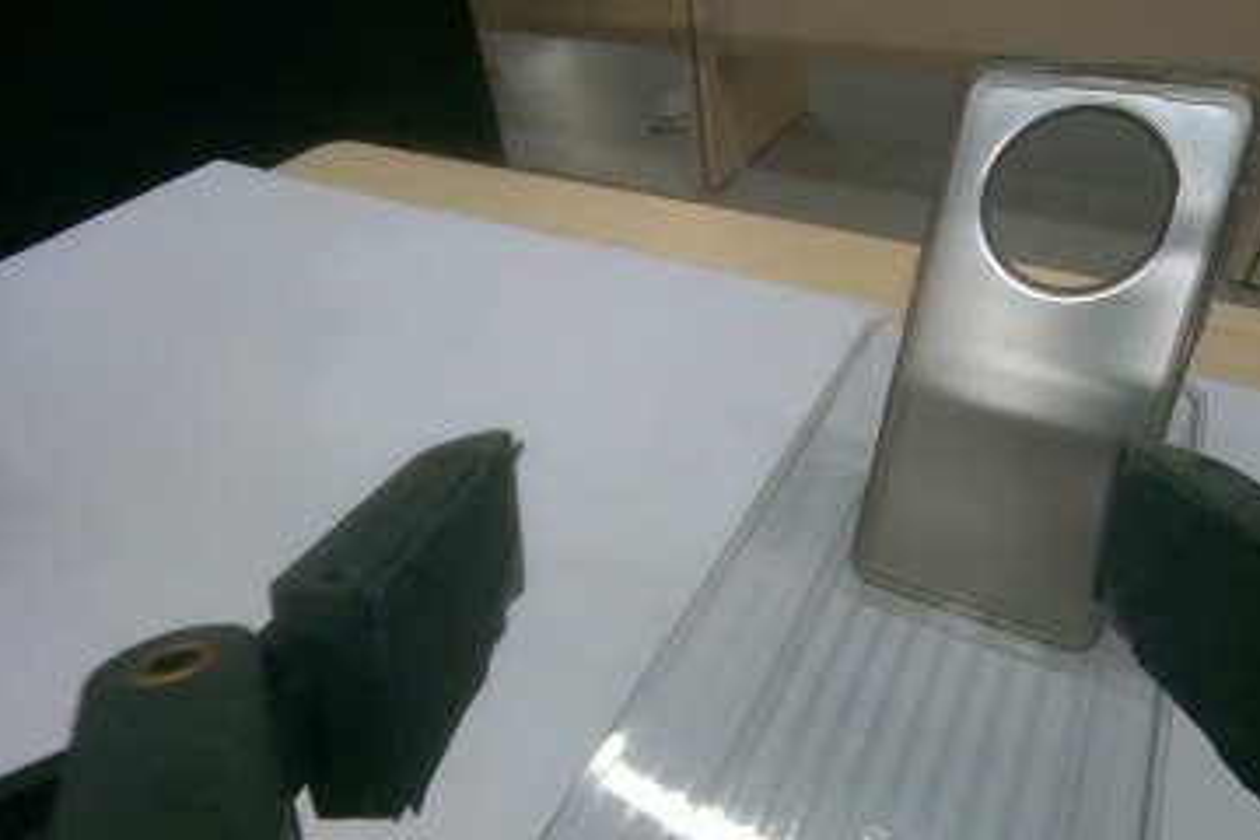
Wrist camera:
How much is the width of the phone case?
Around 3.1 inches
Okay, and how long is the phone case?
Around 6.5 inches
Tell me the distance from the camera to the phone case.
Around 9.0 inches
